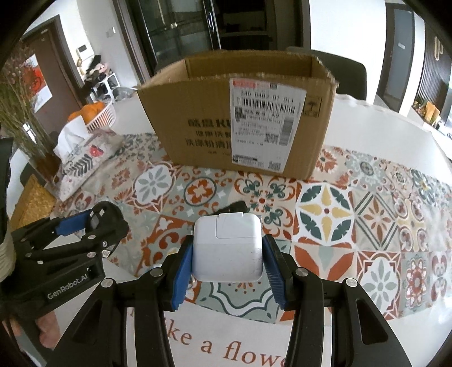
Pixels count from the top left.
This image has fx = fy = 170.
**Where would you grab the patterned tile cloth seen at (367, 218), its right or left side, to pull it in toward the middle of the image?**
left

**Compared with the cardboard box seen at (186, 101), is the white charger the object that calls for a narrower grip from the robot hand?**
yes

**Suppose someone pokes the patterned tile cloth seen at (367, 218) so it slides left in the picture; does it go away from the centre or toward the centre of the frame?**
toward the centre

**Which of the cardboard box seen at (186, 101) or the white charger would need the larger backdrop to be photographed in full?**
the cardboard box

